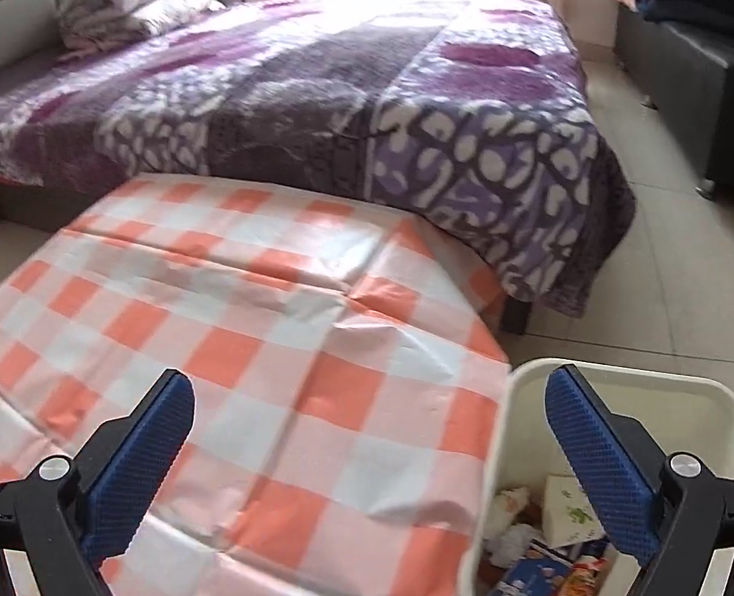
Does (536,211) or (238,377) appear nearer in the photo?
(238,377)

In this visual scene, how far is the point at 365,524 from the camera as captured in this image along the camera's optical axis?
0.260 meters

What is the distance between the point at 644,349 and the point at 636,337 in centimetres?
3.0

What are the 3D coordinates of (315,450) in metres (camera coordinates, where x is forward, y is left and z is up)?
(0.302, 0.036, -0.108)

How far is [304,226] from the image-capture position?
19.48 inches

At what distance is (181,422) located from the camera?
0.341ft

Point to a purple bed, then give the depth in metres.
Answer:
(307, 97), 0.573 metres

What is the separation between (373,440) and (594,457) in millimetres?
236

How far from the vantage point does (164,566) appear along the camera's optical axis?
236 millimetres

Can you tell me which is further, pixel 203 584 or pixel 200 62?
pixel 200 62

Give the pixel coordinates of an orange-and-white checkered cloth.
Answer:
(234, 352)

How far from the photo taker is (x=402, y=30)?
87.2cm

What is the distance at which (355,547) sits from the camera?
248 millimetres

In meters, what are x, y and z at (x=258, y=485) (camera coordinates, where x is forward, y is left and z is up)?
(0.284, 0.074, -0.131)

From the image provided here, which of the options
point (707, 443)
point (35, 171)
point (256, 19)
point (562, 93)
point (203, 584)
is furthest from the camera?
point (256, 19)

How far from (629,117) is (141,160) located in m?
1.576

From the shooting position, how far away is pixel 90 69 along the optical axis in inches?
44.99

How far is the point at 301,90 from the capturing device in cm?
59.1

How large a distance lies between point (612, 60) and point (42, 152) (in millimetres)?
2499
